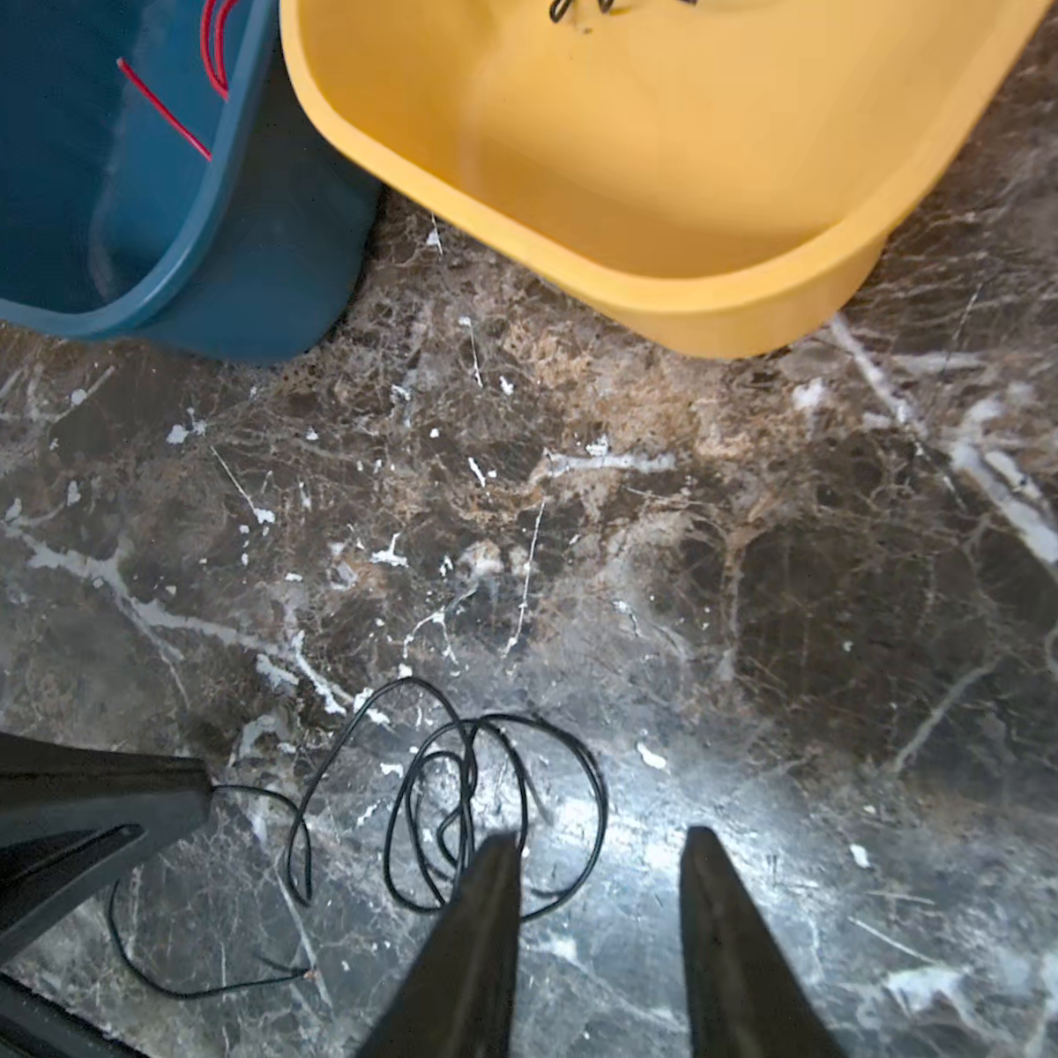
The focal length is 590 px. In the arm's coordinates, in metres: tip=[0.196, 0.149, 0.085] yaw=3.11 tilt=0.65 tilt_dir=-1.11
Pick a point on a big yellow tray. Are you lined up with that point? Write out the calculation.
Big yellow tray: at (697, 156)
Going straight down, the gripper lands at: (685, 742)
Gap right in the image ≈ 0.007 m
Gap up in the image ≈ 0.157 m
Image right, in the arm's axes = (cos(yaw), sin(yaw)) = (cos(3.11), sin(3.11)) = (-1.000, 0.032)
Image up, in the arm's axes = (-sin(yaw), cos(yaw)) = (-0.032, -1.000)
Move = gap right × image right + gap up × image up = 0.007 × (-1.000, 0.032) + 0.157 × (-0.032, -1.000) = (-0.012, -0.157) m
Goal = tip + move = (0.196, 0.149) + (-0.012, -0.157) = (0.184, -0.008) m
Length of the move = √((-0.012)² + (-0.157)²) = 0.157 m
Lined up (within 0.02 m)? 0.157 ≥ 0.02, so no
